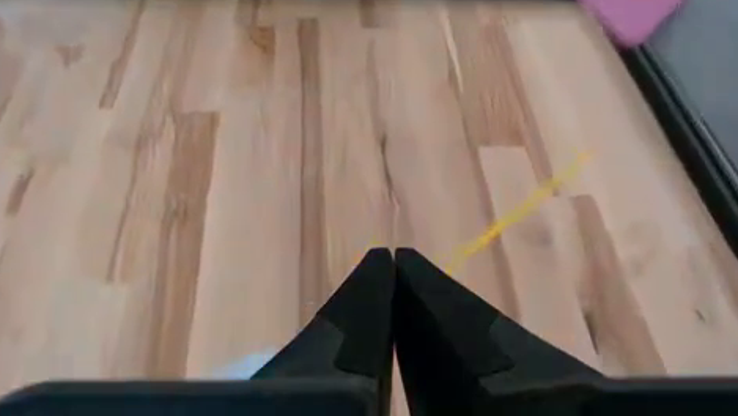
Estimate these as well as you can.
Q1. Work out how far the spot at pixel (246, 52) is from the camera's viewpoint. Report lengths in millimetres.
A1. It's 477 millimetres away.

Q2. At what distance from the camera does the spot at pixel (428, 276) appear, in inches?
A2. 3.5 inches from the camera.

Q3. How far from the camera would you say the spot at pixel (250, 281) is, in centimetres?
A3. Approximately 34.5 centimetres.

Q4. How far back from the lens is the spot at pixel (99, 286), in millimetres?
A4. Depth: 330 millimetres.

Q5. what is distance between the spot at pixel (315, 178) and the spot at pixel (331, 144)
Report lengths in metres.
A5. I get 0.039 metres.

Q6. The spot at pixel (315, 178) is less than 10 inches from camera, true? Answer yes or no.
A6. No

